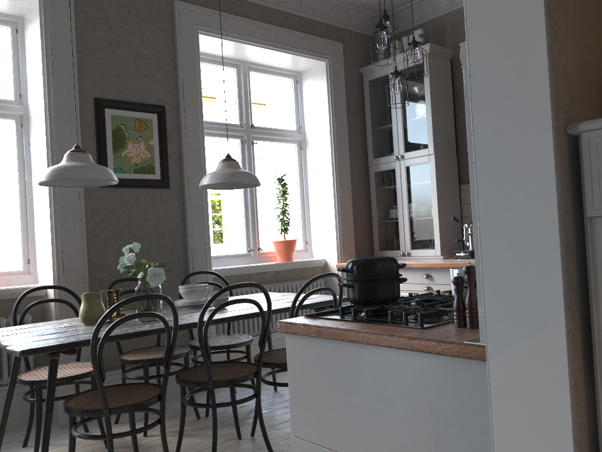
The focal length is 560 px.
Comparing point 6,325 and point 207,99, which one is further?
point 207,99

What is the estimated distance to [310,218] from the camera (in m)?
5.54

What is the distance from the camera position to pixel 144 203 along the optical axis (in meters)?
4.08

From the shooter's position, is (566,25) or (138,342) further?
(138,342)

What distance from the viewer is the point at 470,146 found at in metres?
1.21

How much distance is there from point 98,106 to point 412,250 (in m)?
2.90

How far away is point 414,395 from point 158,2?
3.81 m

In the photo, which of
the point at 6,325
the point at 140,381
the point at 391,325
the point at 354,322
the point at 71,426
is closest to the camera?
the point at 391,325

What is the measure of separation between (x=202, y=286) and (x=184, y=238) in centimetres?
93

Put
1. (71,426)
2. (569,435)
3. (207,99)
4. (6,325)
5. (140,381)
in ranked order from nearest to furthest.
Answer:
1. (569,435)
2. (71,426)
3. (6,325)
4. (140,381)
5. (207,99)

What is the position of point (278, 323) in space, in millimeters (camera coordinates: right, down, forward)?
(-71, 307, 1758)

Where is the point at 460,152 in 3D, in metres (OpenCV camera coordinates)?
(1.48, -0.69, 5.16)

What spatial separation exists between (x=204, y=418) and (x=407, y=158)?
2.90 m

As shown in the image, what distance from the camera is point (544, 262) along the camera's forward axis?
1040mm

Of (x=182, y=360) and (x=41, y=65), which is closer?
(x=41, y=65)

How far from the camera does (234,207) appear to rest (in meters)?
9.27

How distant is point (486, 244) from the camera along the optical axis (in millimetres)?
1134

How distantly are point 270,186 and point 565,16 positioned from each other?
8754mm

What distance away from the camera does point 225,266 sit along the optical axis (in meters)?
4.91

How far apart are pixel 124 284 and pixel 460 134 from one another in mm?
3219

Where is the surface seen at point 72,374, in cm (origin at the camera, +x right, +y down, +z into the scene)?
(-125, 81, 311)

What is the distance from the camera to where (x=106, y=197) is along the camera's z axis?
12.8ft

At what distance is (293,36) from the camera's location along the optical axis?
5028 millimetres
